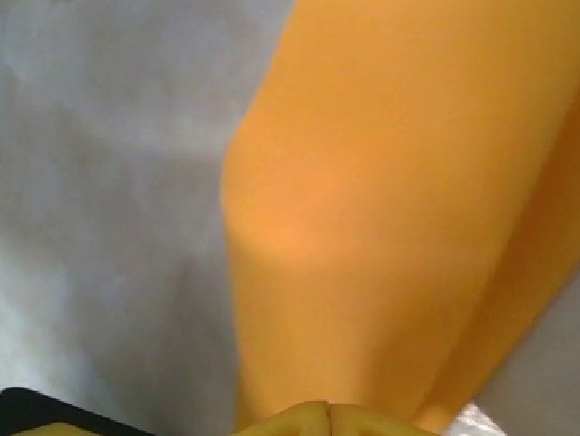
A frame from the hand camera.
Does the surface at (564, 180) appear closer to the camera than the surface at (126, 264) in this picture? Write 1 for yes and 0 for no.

1

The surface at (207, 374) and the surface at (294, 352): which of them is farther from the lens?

Looking at the surface at (207, 374) and the surface at (294, 352), the one further back is the surface at (207, 374).

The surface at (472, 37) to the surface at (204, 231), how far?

In the real scene, the surface at (472, 37) and the surface at (204, 231) are separated by 8.0 centimetres, point to point.

